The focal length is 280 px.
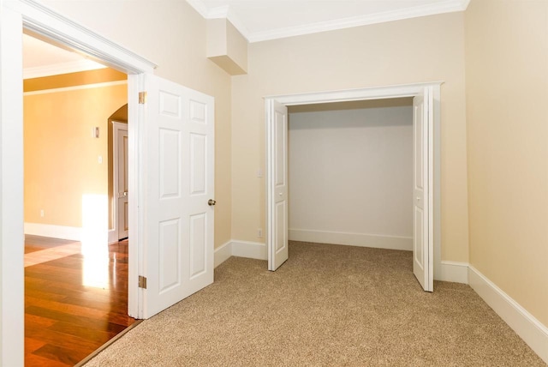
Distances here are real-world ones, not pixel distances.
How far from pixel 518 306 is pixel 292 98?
323cm

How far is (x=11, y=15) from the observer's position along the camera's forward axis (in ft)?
4.94

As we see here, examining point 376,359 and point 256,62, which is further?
point 256,62

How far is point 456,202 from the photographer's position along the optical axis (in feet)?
10.6

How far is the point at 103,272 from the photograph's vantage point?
142 inches

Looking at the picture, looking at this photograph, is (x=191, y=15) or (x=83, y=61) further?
(x=83, y=61)

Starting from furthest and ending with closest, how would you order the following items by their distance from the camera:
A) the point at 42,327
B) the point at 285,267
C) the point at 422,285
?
1. the point at 285,267
2. the point at 422,285
3. the point at 42,327

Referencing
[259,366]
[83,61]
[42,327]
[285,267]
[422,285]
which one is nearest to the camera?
[259,366]

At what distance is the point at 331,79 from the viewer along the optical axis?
371 cm

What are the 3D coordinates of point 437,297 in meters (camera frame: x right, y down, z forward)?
(1.67, 1.16, 2.81)

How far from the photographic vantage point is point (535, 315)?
77.9 inches

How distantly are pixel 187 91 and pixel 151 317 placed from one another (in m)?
2.19

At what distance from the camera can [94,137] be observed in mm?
5180

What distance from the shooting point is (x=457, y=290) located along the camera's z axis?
2.98 metres

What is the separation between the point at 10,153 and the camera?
1.52 metres

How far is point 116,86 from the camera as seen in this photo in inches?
199

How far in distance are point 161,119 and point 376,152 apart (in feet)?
11.8

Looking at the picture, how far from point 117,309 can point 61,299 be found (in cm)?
70

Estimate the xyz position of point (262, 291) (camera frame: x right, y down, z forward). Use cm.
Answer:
(-13, 117, 299)

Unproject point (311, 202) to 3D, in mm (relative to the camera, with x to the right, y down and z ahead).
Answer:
(696, 360, 5152)

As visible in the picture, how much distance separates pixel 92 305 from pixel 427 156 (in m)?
3.68

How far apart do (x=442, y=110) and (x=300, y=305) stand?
108 inches
